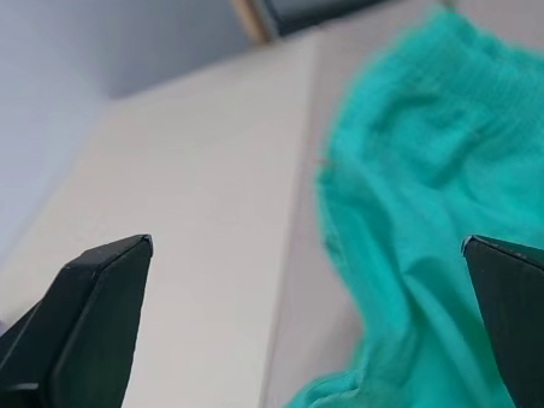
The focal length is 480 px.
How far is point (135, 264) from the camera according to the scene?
0.293ft

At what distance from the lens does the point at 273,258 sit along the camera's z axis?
35.6cm

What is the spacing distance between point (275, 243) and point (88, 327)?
0.993 feet

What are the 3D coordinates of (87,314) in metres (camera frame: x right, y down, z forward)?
(-0.027, 0.016, 0.067)

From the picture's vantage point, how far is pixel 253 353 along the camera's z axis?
0.981 feet

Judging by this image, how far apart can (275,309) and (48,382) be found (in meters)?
0.27

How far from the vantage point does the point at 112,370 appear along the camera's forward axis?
2.97 inches

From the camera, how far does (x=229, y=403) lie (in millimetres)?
278

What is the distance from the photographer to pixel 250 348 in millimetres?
302

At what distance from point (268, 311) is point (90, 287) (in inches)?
10.09

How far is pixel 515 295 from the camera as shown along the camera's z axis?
0.09 m

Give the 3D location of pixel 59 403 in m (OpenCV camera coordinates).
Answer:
(-0.028, 0.026, 0.059)

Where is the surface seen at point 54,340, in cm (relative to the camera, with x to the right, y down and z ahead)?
(-2.9, 1.8, 6.2)

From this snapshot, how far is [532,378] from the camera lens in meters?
0.08

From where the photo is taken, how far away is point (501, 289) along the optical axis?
9.1 centimetres

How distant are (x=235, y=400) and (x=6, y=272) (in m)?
0.38
